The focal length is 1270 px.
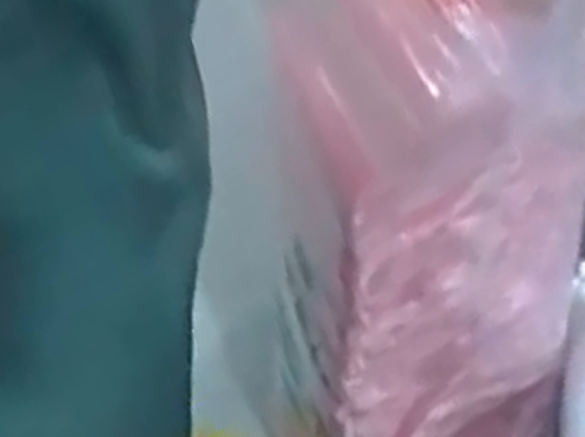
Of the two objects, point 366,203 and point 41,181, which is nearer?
point 41,181

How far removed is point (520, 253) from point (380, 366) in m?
0.136

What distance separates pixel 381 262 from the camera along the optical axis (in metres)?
0.842

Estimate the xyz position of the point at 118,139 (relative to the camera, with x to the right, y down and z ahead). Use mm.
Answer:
(-79, -36, 574)

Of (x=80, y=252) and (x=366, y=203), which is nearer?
(x=80, y=252)

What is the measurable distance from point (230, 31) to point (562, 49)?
1.170 metres

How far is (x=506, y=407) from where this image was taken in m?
0.973

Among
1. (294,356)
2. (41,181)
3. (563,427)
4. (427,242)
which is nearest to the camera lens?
(41,181)

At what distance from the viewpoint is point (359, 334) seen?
2.915ft

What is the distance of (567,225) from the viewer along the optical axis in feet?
2.791

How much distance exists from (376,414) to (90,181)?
0.441 metres

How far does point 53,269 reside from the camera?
0.577 meters

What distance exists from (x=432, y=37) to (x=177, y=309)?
299 millimetres

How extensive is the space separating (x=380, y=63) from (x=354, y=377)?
24.4 centimetres

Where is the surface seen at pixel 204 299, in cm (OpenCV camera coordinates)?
(-10.4, 9.6, 150.8)

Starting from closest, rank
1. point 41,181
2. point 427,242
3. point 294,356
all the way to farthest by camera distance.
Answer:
1. point 41,181
2. point 427,242
3. point 294,356

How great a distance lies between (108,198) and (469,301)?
0.366m

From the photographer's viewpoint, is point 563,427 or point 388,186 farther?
point 563,427

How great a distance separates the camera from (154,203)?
628 mm

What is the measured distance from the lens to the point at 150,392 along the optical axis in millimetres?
714

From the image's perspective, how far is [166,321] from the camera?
688 mm

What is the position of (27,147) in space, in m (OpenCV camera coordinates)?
(-0.110, -0.029, 0.521)

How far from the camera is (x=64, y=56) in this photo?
19.77 inches
